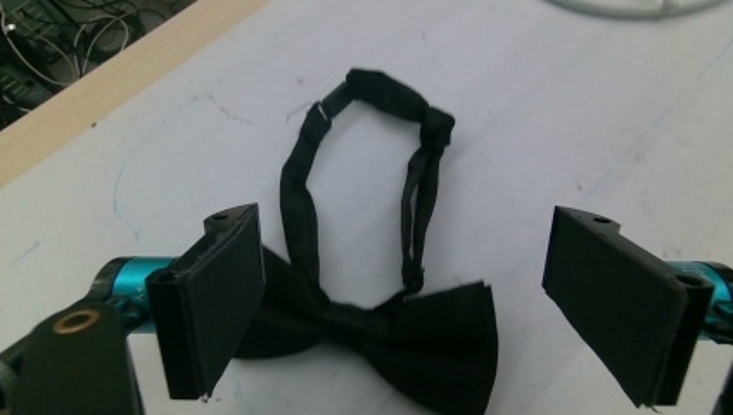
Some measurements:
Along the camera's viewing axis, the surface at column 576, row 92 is 17.6 cm out.
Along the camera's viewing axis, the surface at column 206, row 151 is 19.1 cm out.
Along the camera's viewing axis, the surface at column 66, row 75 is 116.3 cm out.
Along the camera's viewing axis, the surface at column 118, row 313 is 6.2 cm out.
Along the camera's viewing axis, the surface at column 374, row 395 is 13.6 cm out.
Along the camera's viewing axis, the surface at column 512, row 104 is 17.8 cm out.
